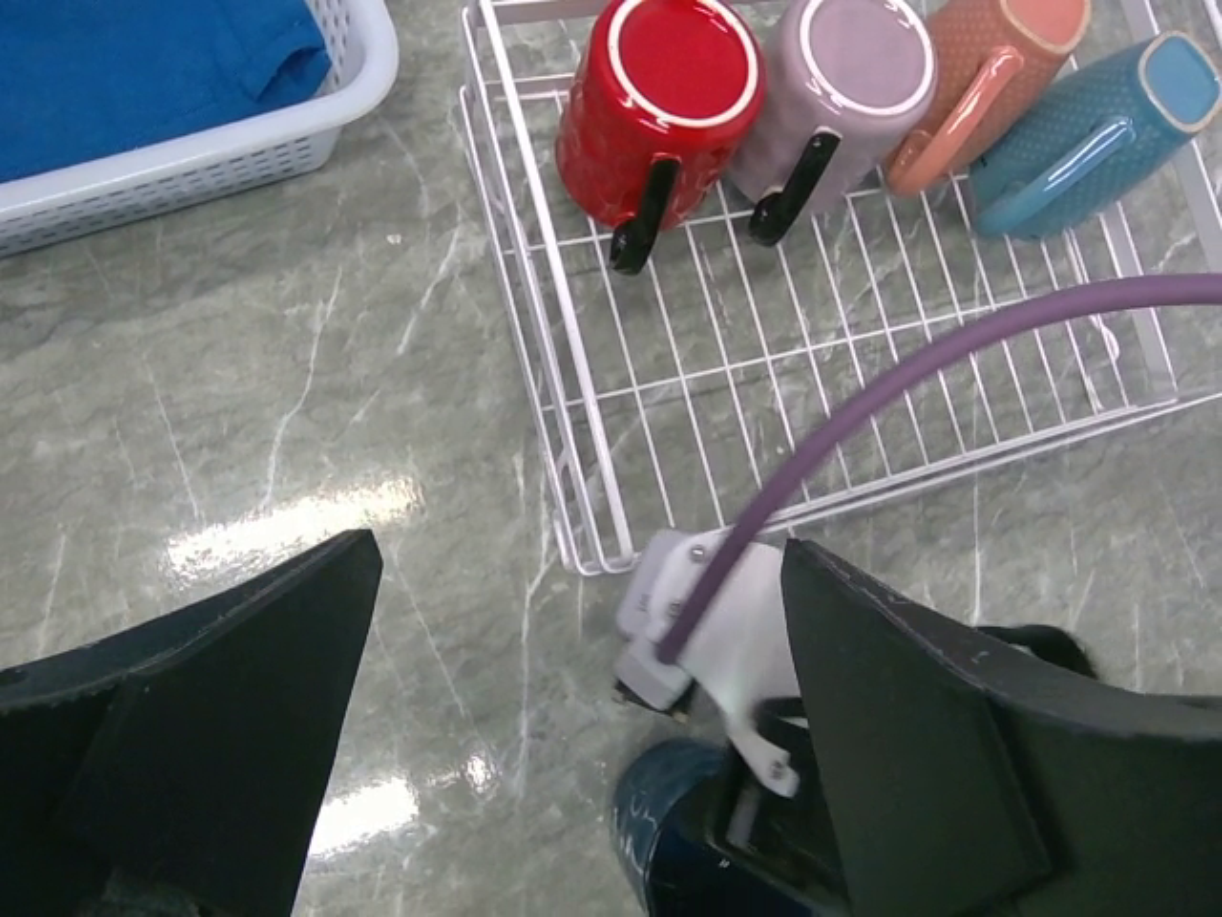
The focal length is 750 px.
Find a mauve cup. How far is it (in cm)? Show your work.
Location: (850, 65)
Edges: (764, 53), (876, 165)
Apparent span = sqrt((876 - 764)^2 + (165 - 53)^2) = 158 px
Physical span: about 7.9 cm
Distance = focal length * physical span / apparent span = 750 * 7.9 / 158 = 37.5 cm
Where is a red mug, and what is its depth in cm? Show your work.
Location: (669, 85)
Edges: (575, 77), (720, 169)
Apparent span = sqrt((720 - 575)^2 + (169 - 77)^2) = 172 px
Physical span: about 7.9 cm
Distance = focal length * physical span / apparent span = 750 * 7.9 / 172 = 34.4 cm
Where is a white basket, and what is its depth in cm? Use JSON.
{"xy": [125, 176], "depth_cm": 29.2}
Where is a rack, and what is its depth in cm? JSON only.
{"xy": [676, 377], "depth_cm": 44.6}
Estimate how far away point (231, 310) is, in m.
0.394
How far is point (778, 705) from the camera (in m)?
0.230
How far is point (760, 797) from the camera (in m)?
0.233
